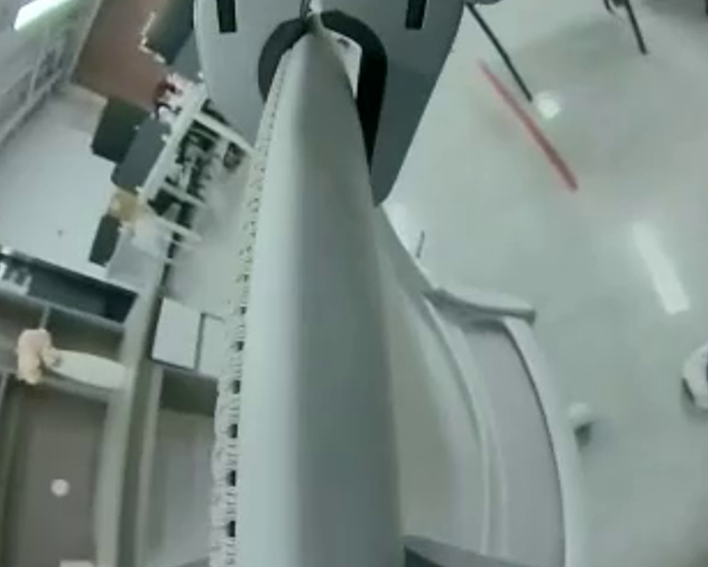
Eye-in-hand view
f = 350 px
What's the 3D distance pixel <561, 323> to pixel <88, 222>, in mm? About 4461mm.
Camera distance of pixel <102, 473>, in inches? About 29.4in.
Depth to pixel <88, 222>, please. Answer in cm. About 344.4cm.
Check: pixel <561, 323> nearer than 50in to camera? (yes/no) Yes.
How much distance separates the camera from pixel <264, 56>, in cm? About 11.8cm.
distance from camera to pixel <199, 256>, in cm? About 322.2cm.
